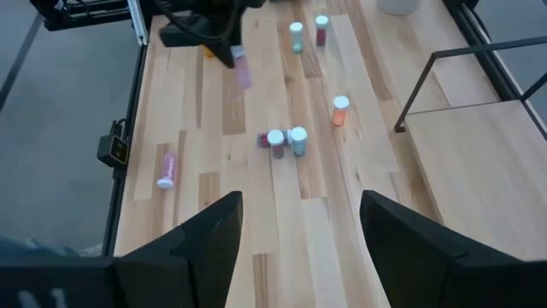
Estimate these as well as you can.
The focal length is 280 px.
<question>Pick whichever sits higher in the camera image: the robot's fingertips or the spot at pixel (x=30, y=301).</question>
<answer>the robot's fingertips</answer>
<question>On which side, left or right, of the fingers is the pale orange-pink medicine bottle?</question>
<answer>right</answer>
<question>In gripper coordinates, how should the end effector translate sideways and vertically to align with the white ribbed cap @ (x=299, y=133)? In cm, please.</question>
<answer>2.8 to the right, then 7.1 down</answer>
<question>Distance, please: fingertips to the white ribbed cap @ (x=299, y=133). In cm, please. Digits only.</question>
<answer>35.4</answer>
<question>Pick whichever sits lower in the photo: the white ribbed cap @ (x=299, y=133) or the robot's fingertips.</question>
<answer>the robot's fingertips</answer>
